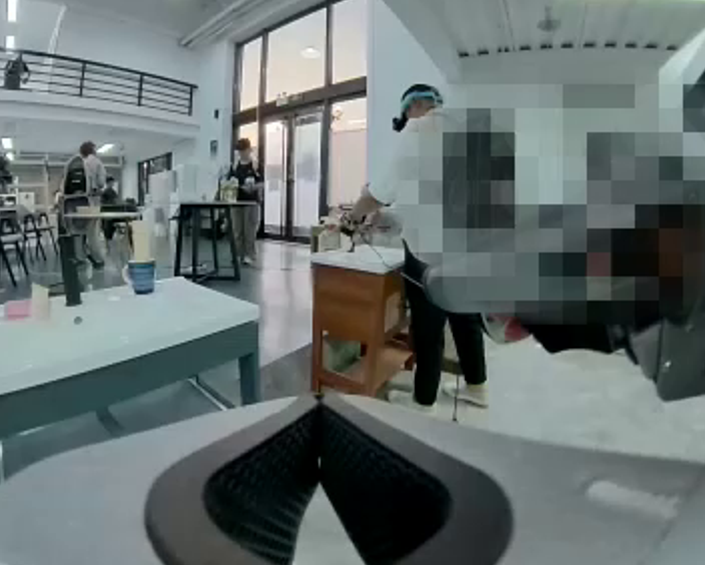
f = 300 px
Checking: how far is point <551, 35> from my camera right now? Answer in m. Leave out the unit.
Answer: 2.23
Depth to point <137, 131>, please. Answer in m. Leave out the unit.
Answer: 4.84
So how much further back is point <449, 65> than point <289, 351>, then? Answer in m. Leave out the unit.
Answer: 1.27
Which one's further back, point <167, 311> or point <135, 41>?
Answer: point <135, 41>
Report the depth value at point <193, 313>. Answer in m. Leave out the unit.
Answer: 0.63
I'd like to know the distance between point <193, 313> and point <137, 131>. Answer in m. Leave out the unit.
Answer: 6.64
